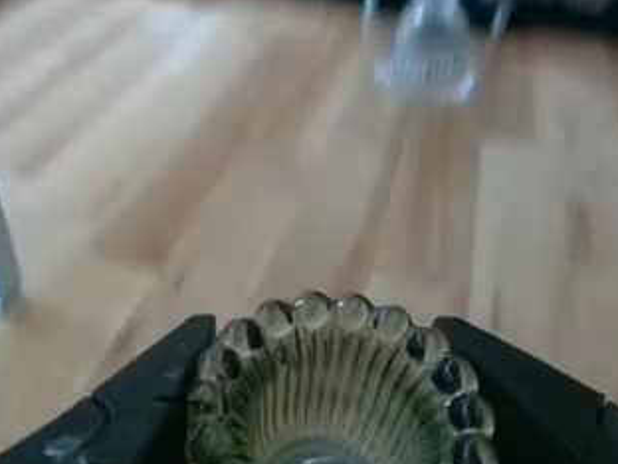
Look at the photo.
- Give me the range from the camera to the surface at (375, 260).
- ~0.297 metres
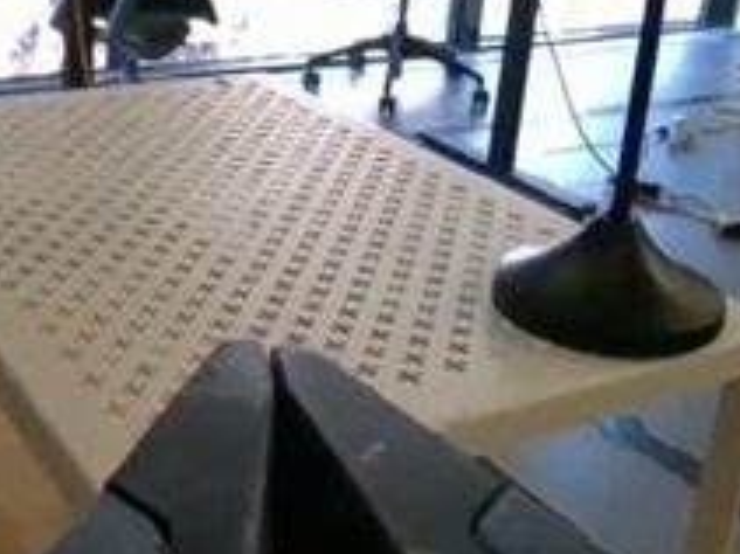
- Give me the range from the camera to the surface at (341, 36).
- ~4.127 metres
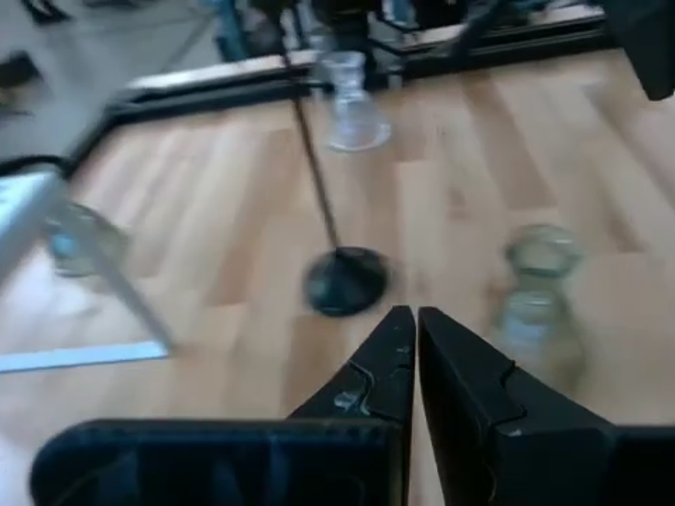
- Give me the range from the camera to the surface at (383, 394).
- ~0.065 metres
